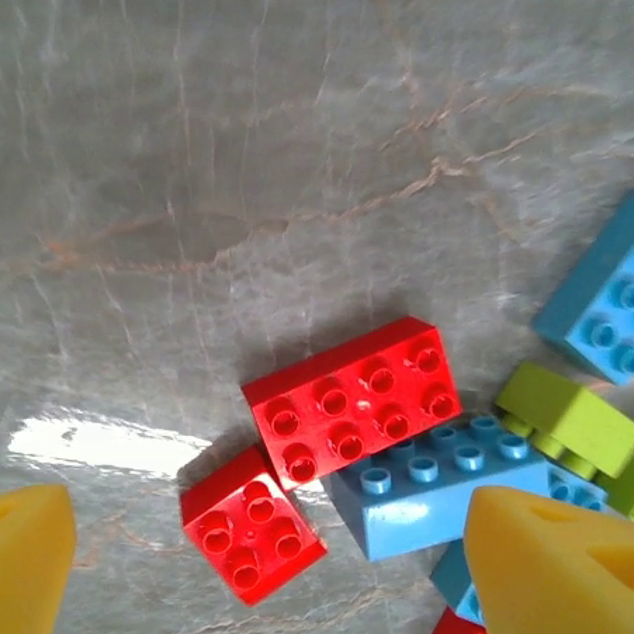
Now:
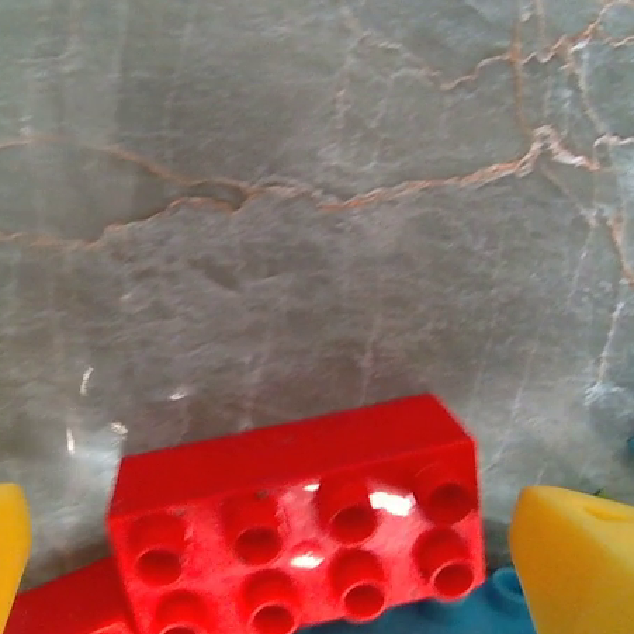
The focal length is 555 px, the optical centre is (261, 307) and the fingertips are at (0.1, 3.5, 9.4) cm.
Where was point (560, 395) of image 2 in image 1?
[482, 305]
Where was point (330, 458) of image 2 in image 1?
[363, 354]
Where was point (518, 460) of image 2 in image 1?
[468, 349]
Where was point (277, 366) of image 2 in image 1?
[320, 315]
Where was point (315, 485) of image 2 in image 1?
[359, 368]
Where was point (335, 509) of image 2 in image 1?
[373, 379]
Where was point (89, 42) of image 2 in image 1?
[197, 159]
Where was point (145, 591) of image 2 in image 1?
[279, 443]
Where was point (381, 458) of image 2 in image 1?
[391, 347]
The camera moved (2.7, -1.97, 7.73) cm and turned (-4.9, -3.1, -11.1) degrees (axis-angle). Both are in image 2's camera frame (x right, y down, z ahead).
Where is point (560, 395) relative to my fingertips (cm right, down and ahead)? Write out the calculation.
In image 1: (482, 305)
Lens distortion: small
Corrected for the turn = (482, 305) rotated by (4.9, 3.1, 11.1) degrees = (518, 304)
Parallax in y = 304 - 395 = -91 px
Pixels from centre = 304 - 307 = -3 px
Depth = (focal length * move down - pixels from centre * move ahead) / parallax = (555 * (-1.97) - (-3) * 7.73) / (-91) = (-1093.35 - (-23.19)) / (-91) = -1070.16 / (-91) = 11.8 cm
Right of the camera = (x - centre x) * depth / focal length = (560 - 261) * 11.8 / 555 = 6.4 cm
Down from the camera = (y - centre y) * depth / focal length = (395 - 307) * 11.8 / 555 = 1.9 cm
From the fingertips = (right, down, depth) - fingertips = (6.4, 1.9, 11.8) - (0.1, 3.5, 9.4) = (6.3, -1.6, 2.4) cm
Between the fingers? no
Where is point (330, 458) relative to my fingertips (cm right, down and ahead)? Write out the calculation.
In image 1: (363, 354)
Lens distortion: small
Corrected for the turn = (363, 354) rotated by (4.9, 3.1, 11.1) degrees = (387, 329)
Parallax in y = 329 - 458 = -129 px
Pixels from centre = 329 - 307 = 22 px
Depth = (focal length * move down - pixels from centre * move ahead) / parallax = (555 * (-1.97) - 22 * 7.73) / (-129) = (-1093.35 - 170.06) / (-129) = -1263.41 / (-129) = 9.8 cm
Right of the camera = (x - centre x) * depth / focal length = (330 - 261) * 9.8 / 555 = 1.2 cm
Down from the camera = (y - centre y) * depth / focal length = (458 - 307) * 9.8 / 555 = 2.7 cm
From the fingertips = (right, down, depth) - fingertips = (1.2, 2.7, 9.8) - (0.1, 3.5, 9.4) = (1.1, -0.8, 0.4) cm
Between the fingers? maybe
